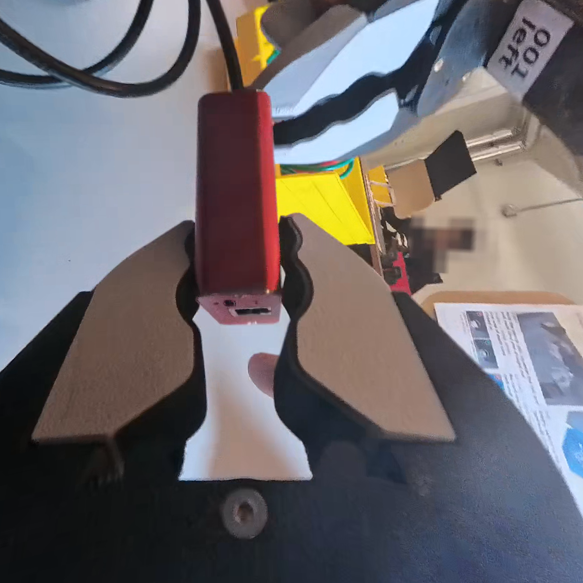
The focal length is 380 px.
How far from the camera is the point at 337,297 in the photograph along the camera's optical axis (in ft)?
0.311

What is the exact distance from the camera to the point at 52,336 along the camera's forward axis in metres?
0.076

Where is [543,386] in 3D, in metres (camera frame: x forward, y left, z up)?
(0.558, -0.320, -0.117)

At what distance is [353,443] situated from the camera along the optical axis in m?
0.069

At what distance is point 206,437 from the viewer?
260 millimetres

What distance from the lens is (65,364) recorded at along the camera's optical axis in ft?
0.235

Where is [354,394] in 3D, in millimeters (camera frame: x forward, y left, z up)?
(74, -11, -18)

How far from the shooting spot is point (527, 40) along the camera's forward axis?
0.595ft

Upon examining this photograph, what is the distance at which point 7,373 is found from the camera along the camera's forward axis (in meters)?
0.068

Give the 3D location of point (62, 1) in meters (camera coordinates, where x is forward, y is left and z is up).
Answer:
(0.177, 0.128, 0.162)

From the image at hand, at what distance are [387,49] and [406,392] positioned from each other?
13.7 centimetres

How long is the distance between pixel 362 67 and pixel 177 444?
0.146 meters

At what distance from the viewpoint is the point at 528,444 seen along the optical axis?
0.230 ft

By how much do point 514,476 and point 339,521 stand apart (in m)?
0.030

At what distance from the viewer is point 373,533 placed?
2.10 inches
